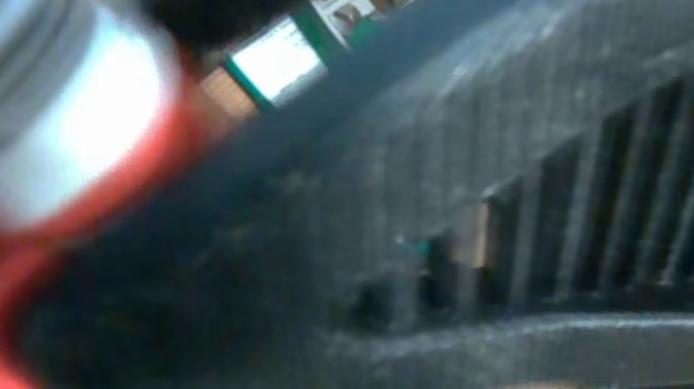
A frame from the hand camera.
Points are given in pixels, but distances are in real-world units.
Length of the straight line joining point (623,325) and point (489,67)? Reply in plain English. roughly 31 millimeters
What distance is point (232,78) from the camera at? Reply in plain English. That's 344 millimeters.
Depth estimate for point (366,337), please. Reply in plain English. Point (366,337) sits about 41 millimeters away.
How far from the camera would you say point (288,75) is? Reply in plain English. Somewhere near 359 millimeters.
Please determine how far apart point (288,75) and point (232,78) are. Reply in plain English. It's about 37 millimeters.
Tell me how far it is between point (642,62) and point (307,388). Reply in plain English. It comes to 33 millimeters.
